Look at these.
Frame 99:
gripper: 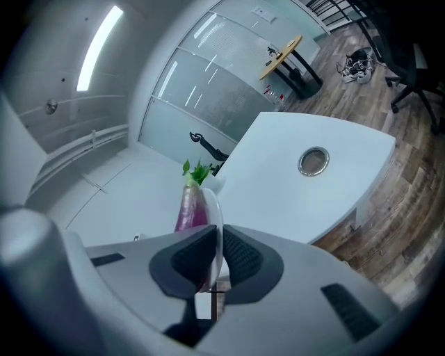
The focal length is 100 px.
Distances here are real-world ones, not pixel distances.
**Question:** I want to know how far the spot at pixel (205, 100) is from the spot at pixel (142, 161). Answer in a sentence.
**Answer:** distance from the spot at pixel (205, 100) to the spot at pixel (142, 161) is roughly 6.2 feet

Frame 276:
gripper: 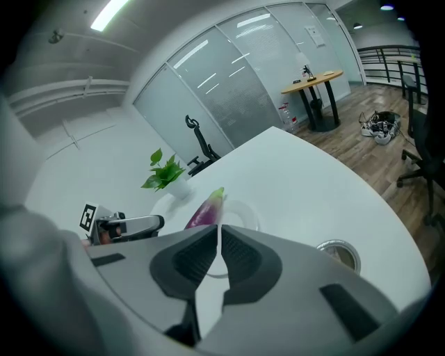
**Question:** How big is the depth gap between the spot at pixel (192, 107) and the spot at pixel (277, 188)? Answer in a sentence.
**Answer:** Measured from the camera, the spot at pixel (192, 107) sits behind the spot at pixel (277, 188) by 4.9 feet.

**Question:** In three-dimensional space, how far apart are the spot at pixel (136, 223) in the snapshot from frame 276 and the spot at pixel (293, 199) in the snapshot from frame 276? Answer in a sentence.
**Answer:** Between the spot at pixel (136, 223) in the snapshot from frame 276 and the spot at pixel (293, 199) in the snapshot from frame 276, the distance is 0.9 feet.

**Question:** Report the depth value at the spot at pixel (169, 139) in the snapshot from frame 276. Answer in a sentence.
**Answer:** From where the picture was taken, the spot at pixel (169, 139) in the snapshot from frame 276 is about 6.8 feet away.

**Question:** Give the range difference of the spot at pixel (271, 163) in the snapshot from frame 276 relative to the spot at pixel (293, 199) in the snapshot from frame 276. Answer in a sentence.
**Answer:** The front-to-back separation from the spot at pixel (293, 199) in the snapshot from frame 276 back to the spot at pixel (271, 163) in the snapshot from frame 276 is 0.3 feet.

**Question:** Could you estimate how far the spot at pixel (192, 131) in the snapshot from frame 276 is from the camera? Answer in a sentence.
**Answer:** Looking through the camera, the spot at pixel (192, 131) in the snapshot from frame 276 is about 6.4 feet away.

